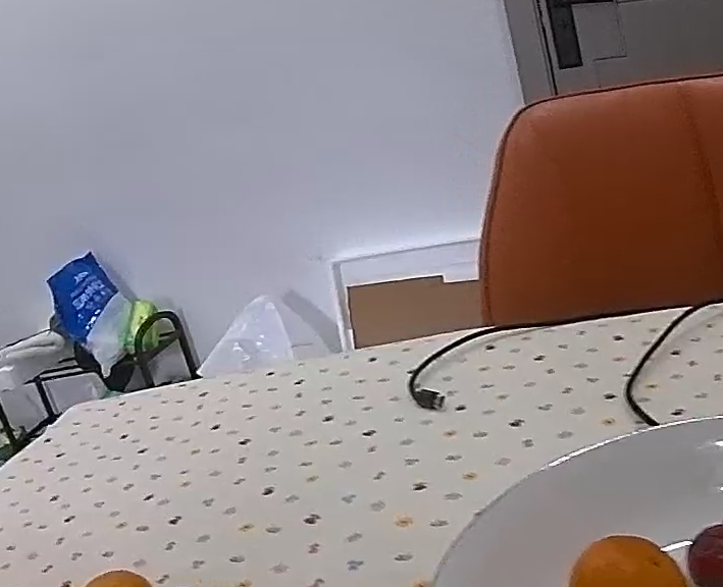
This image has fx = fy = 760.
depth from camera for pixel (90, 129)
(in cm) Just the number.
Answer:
200.1
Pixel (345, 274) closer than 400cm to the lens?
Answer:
Yes.
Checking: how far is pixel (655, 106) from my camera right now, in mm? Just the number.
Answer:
678
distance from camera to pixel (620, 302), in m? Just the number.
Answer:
0.629
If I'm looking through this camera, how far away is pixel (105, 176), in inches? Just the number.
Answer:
80.0
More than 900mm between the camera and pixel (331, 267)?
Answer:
Yes.
